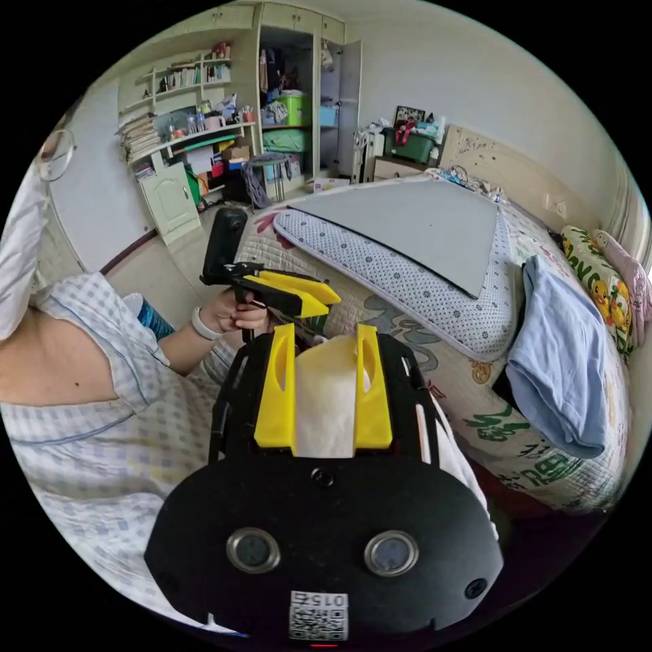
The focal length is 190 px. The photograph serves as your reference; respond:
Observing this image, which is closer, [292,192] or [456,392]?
[456,392]

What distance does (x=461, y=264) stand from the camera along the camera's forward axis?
314mm

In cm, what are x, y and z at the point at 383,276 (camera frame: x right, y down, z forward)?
(10.5, -9.4, 32.7)

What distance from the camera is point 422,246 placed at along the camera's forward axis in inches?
13.24

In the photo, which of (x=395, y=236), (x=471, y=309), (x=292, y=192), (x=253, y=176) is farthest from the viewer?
(x=292, y=192)

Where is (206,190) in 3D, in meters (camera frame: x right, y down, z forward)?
(-1.487, -1.722, 1.743)

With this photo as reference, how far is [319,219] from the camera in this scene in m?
0.41

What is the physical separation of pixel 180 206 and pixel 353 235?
87.93 inches

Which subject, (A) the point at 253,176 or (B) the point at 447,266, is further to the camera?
(A) the point at 253,176

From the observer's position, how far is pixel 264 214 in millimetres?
457

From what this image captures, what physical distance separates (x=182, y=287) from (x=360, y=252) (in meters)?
1.44

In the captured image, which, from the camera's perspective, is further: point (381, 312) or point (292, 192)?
point (292, 192)

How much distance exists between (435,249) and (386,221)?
0.446 feet

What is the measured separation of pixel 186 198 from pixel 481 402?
261.9cm

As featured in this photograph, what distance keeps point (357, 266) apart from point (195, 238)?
2.08 meters

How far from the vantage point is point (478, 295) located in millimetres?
273

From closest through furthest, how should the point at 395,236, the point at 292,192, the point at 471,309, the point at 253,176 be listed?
the point at 471,309, the point at 395,236, the point at 253,176, the point at 292,192

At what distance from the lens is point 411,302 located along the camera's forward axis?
1.006 ft

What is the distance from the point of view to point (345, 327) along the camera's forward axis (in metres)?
0.41

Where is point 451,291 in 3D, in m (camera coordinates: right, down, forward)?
(0.221, -0.066, 0.289)

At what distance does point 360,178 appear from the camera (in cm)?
209.9

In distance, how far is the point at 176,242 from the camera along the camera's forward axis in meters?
1.61

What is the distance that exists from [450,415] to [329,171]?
3.73 meters
